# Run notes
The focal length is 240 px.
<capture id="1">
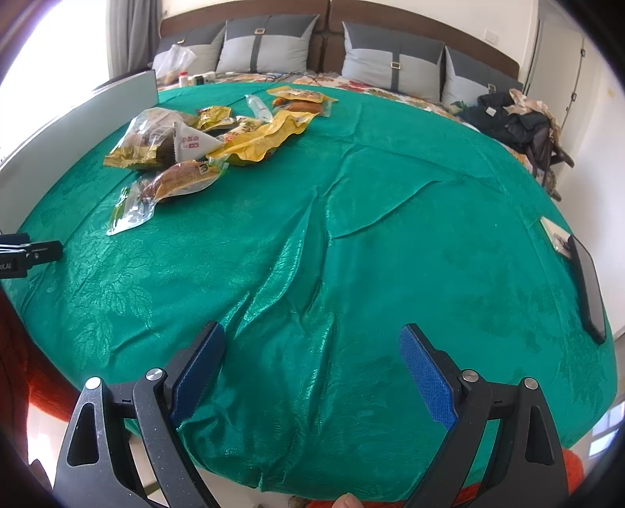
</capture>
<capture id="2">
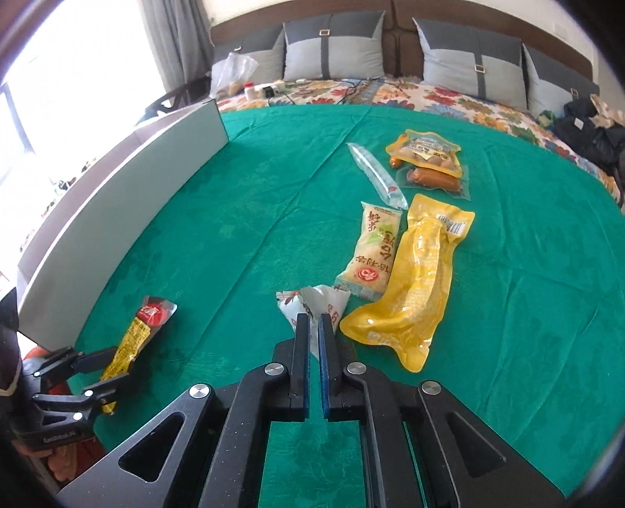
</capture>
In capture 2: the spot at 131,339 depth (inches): 6.3
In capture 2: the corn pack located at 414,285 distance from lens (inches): 6.2
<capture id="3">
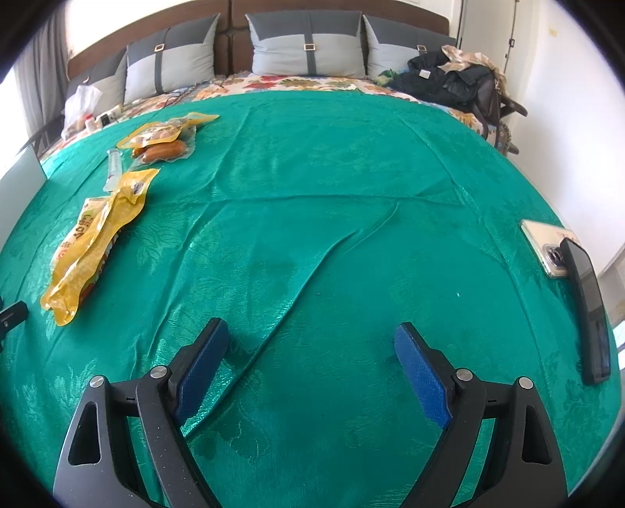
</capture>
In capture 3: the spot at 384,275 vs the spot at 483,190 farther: spot at 483,190
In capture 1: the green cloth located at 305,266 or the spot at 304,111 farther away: spot at 304,111
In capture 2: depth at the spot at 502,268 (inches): 6.6
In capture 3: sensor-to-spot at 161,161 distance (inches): 8.9
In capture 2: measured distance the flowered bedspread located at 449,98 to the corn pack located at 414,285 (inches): 38.9
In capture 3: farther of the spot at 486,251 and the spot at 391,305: spot at 486,251
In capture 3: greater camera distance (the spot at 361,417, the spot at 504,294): spot at 504,294
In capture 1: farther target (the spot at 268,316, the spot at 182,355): spot at 268,316
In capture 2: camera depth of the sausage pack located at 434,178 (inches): 9.3
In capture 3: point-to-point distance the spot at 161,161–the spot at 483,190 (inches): 14.8
